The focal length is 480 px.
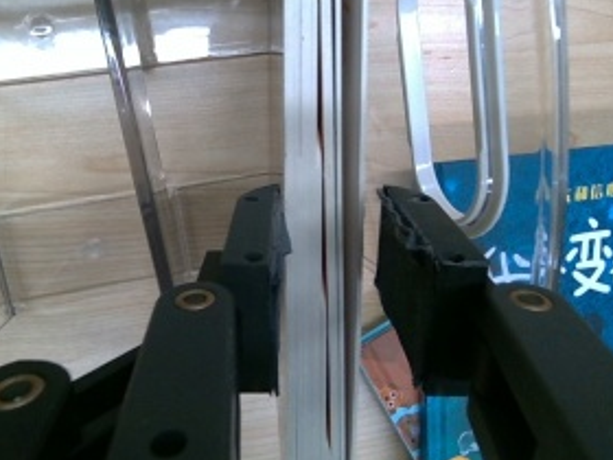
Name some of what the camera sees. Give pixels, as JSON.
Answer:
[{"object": "clear rack", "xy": [38, 97]}, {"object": "thin book", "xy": [322, 228]}]

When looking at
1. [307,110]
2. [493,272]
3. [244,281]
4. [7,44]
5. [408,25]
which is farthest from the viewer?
[493,272]

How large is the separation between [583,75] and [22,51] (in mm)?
280

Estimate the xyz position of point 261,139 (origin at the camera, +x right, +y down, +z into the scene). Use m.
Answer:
(-0.022, -0.044, 0.226)

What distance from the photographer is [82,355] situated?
226mm

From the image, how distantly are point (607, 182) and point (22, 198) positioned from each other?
282 millimetres

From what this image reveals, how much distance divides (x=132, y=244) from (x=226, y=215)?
0.046m

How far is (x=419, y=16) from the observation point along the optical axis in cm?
23.3

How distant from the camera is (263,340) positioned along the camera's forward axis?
8.1cm

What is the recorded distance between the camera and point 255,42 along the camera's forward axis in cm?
21.7

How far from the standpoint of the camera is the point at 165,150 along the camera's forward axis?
0.217 meters

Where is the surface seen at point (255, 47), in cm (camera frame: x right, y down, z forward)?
(-2.4, -8.5, 21.7)

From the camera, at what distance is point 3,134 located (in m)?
0.199

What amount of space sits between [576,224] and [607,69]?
0.092 metres

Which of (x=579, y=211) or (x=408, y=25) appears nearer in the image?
(x=408, y=25)

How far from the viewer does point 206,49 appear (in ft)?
0.697

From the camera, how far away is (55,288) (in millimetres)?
217

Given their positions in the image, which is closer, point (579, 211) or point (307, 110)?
point (307, 110)
